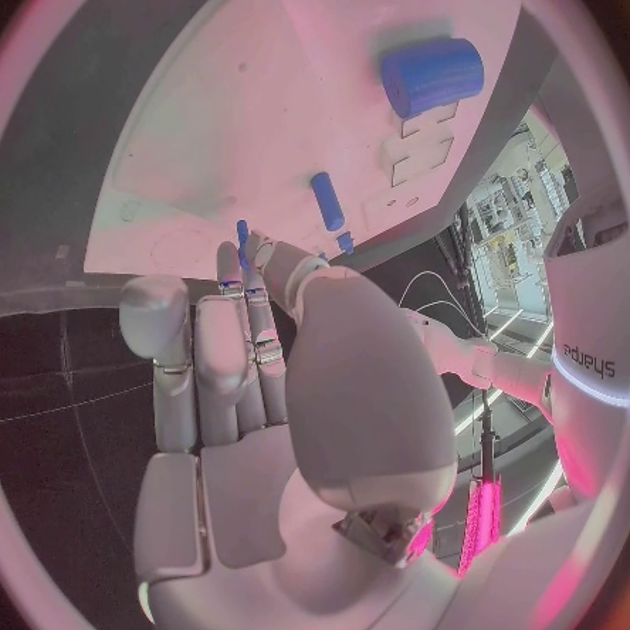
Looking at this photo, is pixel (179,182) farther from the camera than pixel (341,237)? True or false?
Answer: False.
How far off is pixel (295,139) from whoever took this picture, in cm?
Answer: 11 cm.
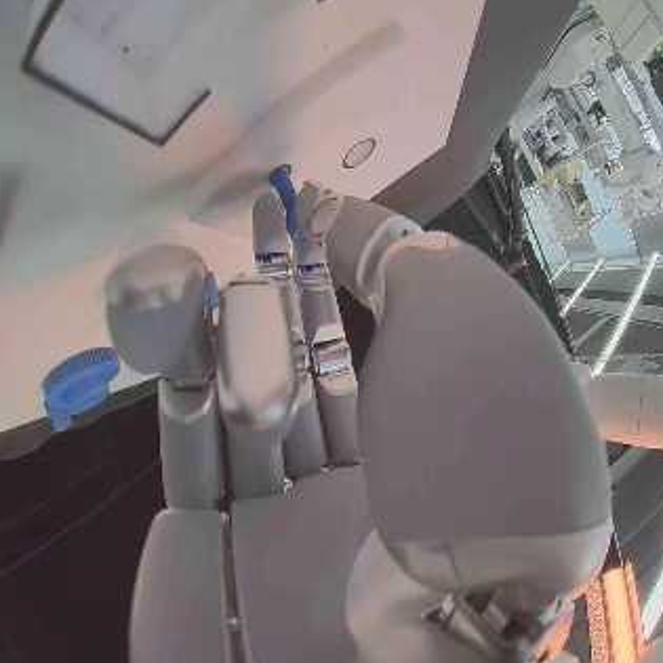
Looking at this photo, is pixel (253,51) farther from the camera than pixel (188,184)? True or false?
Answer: False.
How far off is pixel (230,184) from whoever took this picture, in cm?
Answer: 12 cm.
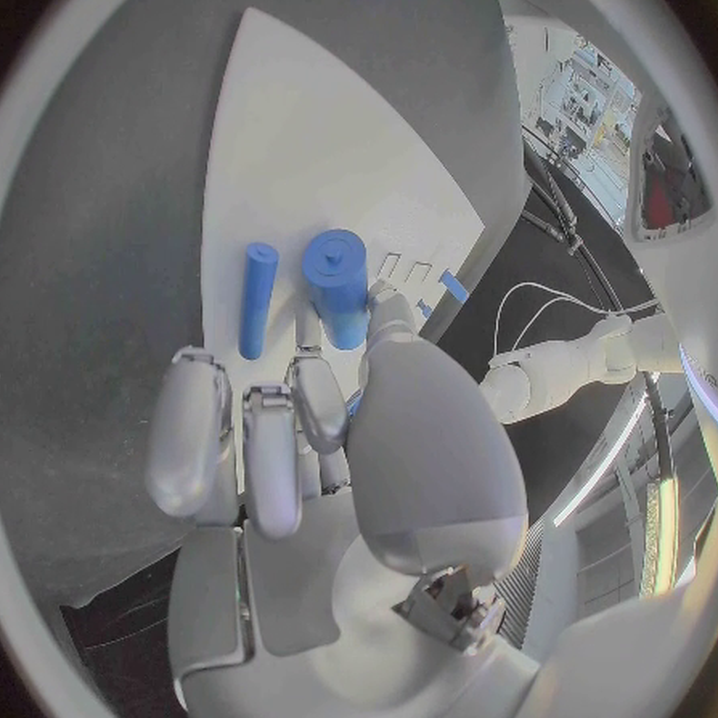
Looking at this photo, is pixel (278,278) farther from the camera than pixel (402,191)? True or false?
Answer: False.
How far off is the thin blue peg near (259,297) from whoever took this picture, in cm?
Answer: 9 cm.
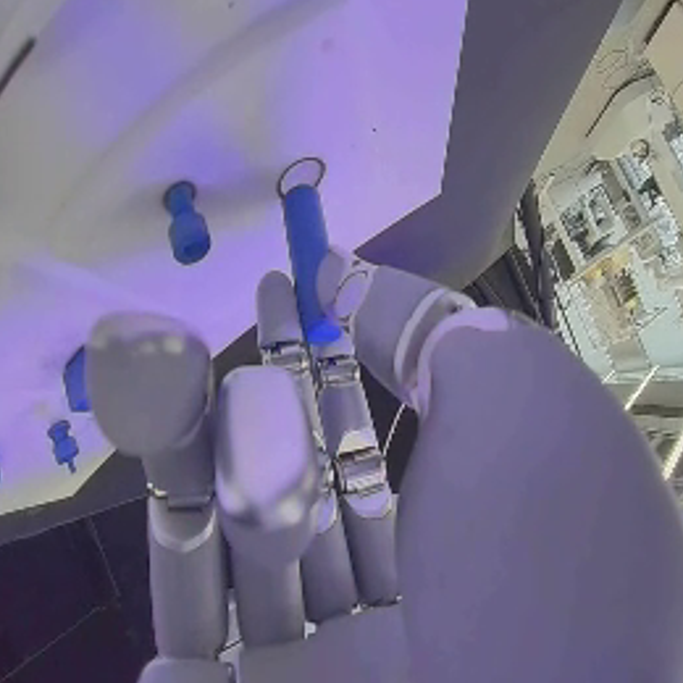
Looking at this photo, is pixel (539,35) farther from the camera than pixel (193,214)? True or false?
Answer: True.
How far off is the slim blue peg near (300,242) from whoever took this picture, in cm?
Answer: 15 cm.
